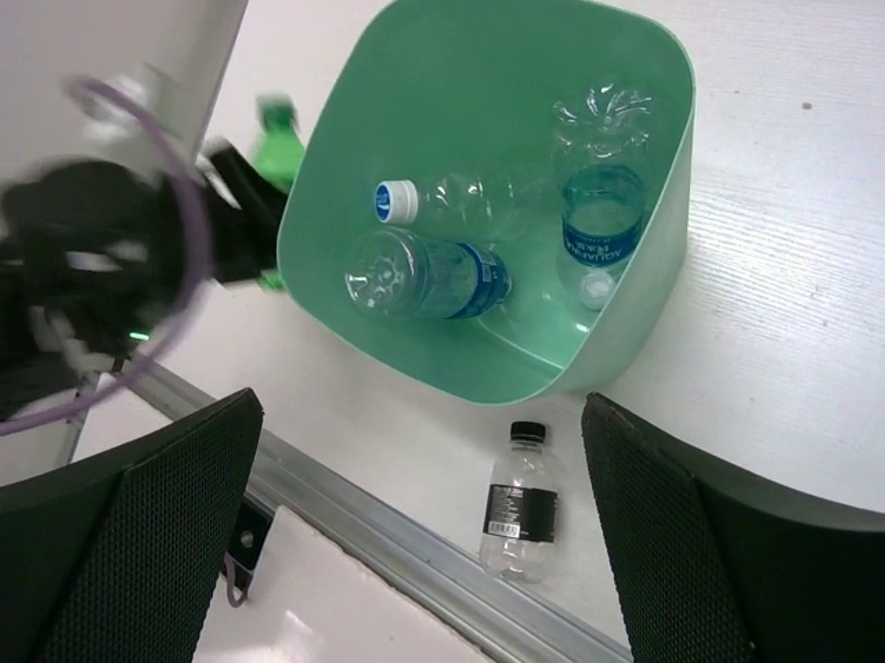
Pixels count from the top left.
Input: If you scanned the image starting at its right edge, which would you reach last, the short bottle at pixel <517, 551> or the green bottle at pixel <281, 151>?
A. the short bottle
B. the green bottle
Output: B
Input: Shifting my gaze from the green bottle at pixel <281, 151> to the short bottle at pixel <517, 551> in this shot, do my eyes move right or left?
A. left
B. right
Output: B
Input: Treating the picture as a map oriented with north at the top, which is further south: the short bottle at pixel <517, 551> or the green bottle at pixel <281, 151>?
A. the short bottle
B. the green bottle
Output: A
